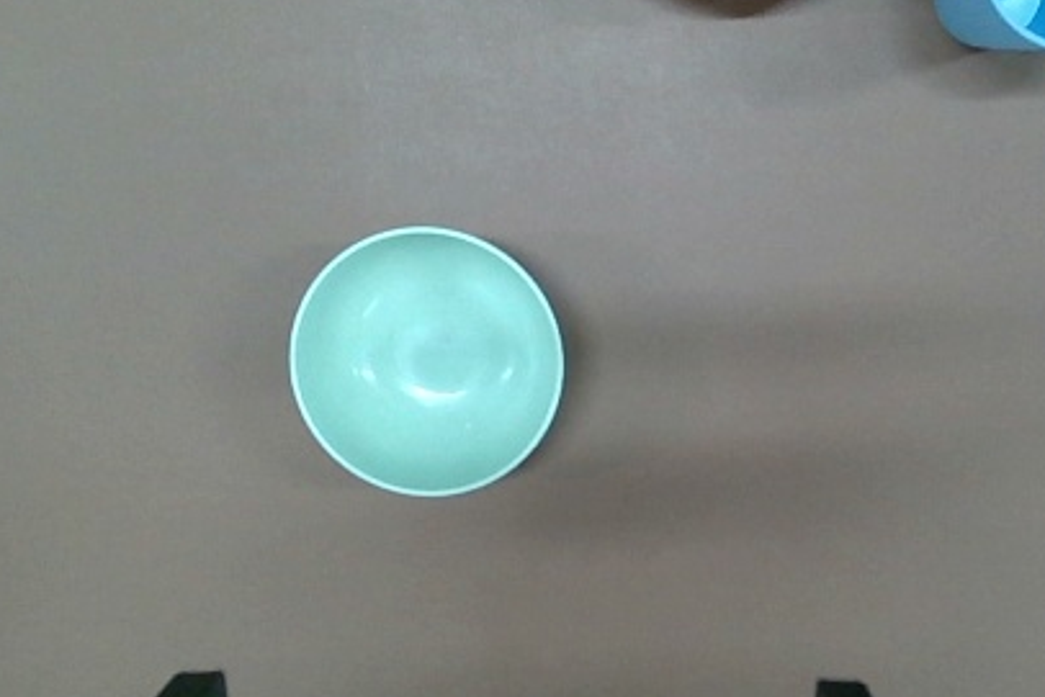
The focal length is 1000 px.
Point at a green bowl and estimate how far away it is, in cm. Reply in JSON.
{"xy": [425, 340], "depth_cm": 53.2}
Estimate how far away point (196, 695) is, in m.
0.139
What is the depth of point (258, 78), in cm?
51.7
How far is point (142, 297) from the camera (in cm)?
53.8
